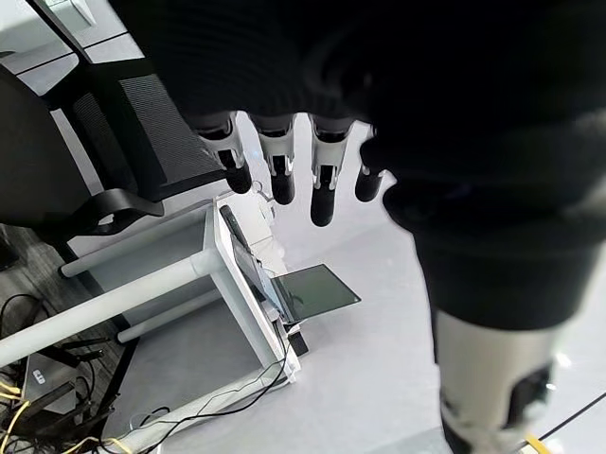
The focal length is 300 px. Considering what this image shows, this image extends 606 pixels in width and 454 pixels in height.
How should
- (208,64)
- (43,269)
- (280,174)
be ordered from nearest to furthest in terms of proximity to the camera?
(208,64)
(280,174)
(43,269)

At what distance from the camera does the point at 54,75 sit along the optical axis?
36.87 inches

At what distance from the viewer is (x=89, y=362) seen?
1.017m

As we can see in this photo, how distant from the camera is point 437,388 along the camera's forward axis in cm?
66.5

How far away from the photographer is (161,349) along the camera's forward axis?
3.397 feet

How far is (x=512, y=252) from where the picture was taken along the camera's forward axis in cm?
5.8

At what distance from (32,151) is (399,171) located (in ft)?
2.991

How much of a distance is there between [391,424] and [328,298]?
40.1 centimetres

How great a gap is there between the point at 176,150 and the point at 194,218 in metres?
0.367

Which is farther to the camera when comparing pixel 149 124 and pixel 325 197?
pixel 149 124

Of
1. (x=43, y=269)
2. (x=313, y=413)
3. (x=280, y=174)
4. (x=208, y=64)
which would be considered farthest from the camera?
(x=43, y=269)

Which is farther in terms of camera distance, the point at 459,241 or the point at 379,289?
the point at 379,289

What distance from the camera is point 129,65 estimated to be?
0.819 m

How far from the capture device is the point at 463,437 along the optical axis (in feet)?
0.350

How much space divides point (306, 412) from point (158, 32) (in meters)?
0.781

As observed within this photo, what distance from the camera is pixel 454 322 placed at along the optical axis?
0.081 meters

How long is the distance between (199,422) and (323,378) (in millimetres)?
337

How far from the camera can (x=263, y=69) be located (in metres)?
0.060

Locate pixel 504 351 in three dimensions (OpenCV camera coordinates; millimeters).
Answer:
(51, 28, 78)

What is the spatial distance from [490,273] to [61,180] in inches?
37.45

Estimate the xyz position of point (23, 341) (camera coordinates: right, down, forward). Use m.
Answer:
(-0.675, 0.230, 0.692)

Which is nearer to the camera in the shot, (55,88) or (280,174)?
(280,174)

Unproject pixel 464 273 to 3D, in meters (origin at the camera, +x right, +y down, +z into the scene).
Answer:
(0.036, 0.007, 0.068)
